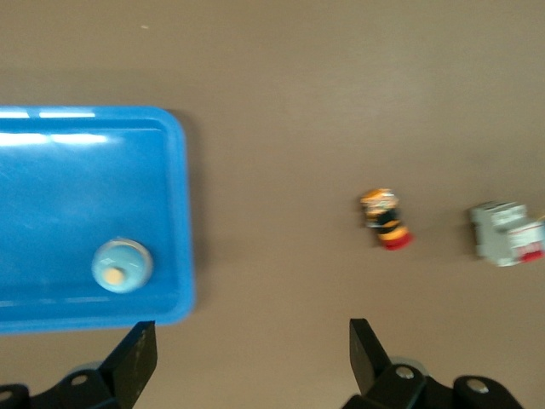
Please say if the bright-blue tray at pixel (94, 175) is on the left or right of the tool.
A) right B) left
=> B
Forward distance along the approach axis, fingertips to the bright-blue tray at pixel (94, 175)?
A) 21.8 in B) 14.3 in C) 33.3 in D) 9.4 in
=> D
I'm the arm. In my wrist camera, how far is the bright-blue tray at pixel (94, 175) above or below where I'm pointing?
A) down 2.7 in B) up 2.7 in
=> B
